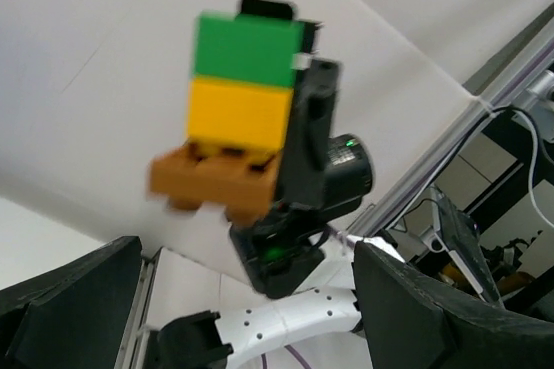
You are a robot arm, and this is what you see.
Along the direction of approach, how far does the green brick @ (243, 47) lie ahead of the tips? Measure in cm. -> 3.1 centimetres
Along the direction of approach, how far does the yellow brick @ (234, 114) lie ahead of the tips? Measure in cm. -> 1.8 centimetres
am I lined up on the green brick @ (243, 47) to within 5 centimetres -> no
